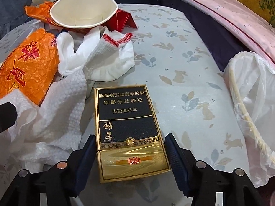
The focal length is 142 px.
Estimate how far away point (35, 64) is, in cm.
13.3
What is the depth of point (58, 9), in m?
0.131
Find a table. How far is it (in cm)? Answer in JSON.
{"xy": [176, 58], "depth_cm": 19.2}
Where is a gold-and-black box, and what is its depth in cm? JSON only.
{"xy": [128, 127], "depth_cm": 11.0}
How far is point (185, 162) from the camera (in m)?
0.077
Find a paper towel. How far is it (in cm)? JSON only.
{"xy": [61, 116], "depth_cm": 11.3}
